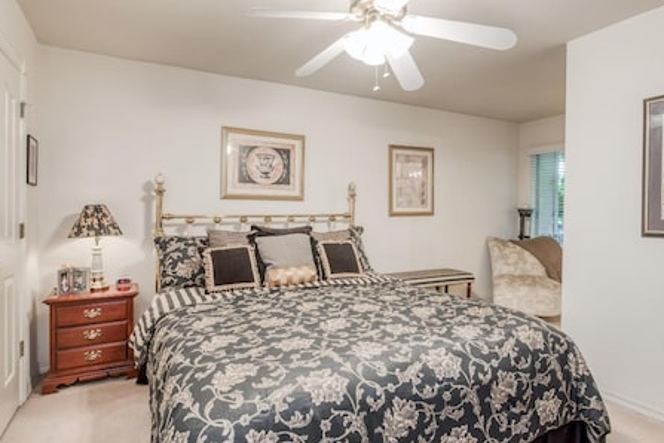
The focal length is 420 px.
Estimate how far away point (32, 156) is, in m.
2.857
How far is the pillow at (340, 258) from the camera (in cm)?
332.2
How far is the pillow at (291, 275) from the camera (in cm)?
303.1
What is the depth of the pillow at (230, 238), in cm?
319.1
